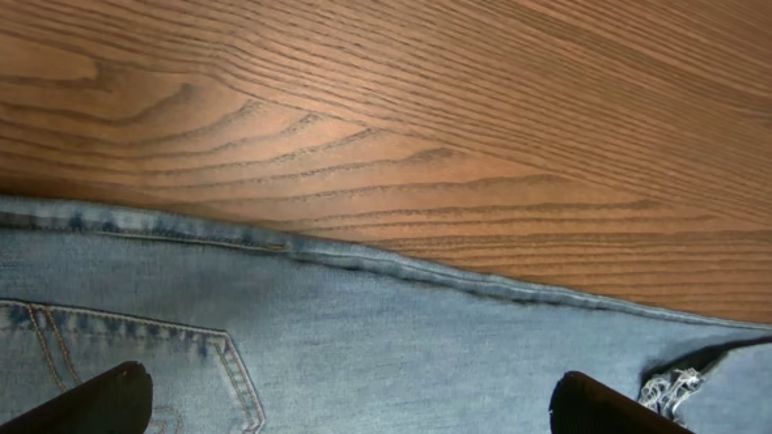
After a 90-degree clockwise rotation of the image, is the pocket at (20, 350) positioned below or above the denim at (336, 354)?
Above
If a marble started at the pocket at (20, 350) and rolled straight toward the right edge of the photo, would it cross the photo's centre line?
Yes
